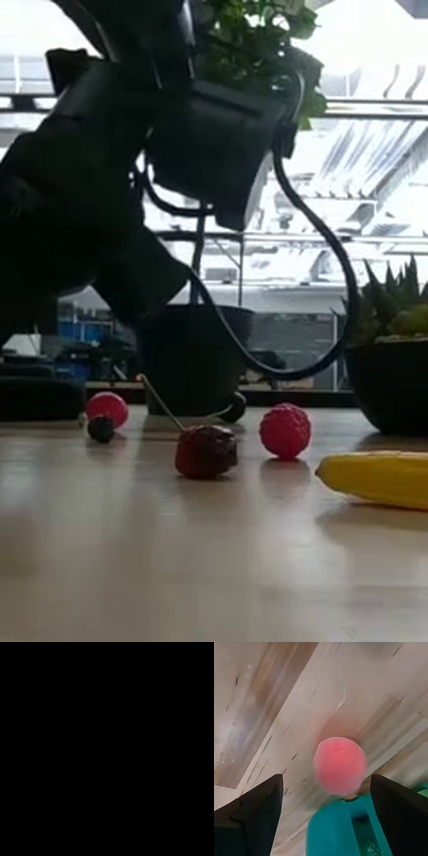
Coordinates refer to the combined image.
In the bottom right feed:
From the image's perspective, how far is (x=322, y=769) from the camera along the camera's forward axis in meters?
0.104

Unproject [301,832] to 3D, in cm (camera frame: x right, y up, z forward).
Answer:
(-2.3, -9.8, 22.4)

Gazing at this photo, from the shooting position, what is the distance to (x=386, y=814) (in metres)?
0.090

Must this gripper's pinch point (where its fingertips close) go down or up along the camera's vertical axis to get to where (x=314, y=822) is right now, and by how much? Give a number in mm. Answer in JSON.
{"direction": "down", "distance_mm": 43}

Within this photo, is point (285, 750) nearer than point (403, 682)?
No

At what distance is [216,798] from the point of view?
0.149 meters

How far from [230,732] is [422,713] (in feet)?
0.364

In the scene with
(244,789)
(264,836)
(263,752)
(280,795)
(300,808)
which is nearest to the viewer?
(264,836)

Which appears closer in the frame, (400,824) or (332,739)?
(400,824)

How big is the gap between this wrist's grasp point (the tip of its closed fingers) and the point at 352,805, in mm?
77

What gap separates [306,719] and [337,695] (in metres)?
0.021

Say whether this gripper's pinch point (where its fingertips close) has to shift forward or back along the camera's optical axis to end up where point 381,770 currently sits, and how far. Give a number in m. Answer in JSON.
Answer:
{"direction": "forward", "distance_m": 0.043}

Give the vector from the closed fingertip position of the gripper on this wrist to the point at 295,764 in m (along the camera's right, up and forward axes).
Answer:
(-0.024, 0.009, 0.022)

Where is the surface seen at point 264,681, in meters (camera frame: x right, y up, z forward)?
(-0.026, 0.031, 0.087)

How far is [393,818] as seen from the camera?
8.5 cm

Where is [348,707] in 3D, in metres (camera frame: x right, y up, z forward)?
(0.015, 0.022, 0.104)

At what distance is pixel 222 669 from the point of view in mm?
80

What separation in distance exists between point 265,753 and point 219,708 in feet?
0.127

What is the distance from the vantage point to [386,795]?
0.090 metres

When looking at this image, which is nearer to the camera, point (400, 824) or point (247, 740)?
point (400, 824)

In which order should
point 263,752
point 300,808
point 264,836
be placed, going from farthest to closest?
point 300,808 → point 263,752 → point 264,836

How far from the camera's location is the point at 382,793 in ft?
0.307

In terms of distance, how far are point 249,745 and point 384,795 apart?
0.080 meters

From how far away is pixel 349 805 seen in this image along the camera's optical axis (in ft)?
0.580

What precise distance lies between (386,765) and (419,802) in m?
0.077

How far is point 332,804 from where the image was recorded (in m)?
0.169

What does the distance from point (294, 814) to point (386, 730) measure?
12.0 centimetres
